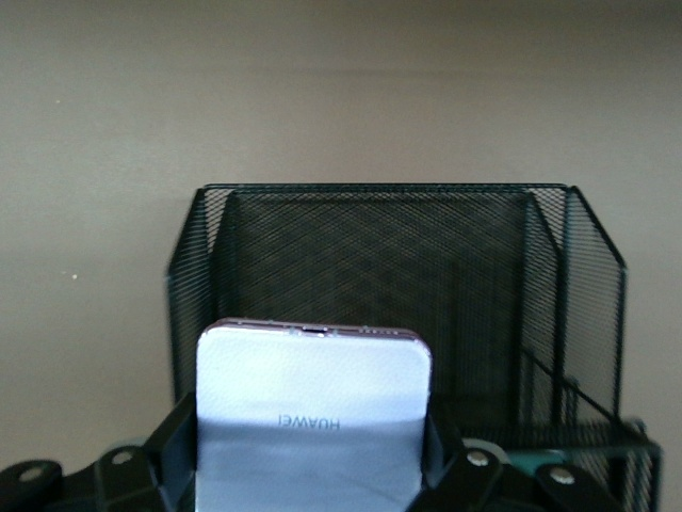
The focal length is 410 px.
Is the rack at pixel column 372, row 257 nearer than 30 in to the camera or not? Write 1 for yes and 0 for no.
1
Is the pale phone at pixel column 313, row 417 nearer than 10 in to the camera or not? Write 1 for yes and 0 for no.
1
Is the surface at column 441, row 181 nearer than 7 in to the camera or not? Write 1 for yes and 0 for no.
0
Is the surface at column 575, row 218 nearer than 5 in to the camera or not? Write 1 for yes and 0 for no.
0
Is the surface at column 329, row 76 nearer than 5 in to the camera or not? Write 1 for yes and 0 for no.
0
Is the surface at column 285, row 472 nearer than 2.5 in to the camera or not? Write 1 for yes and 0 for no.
0
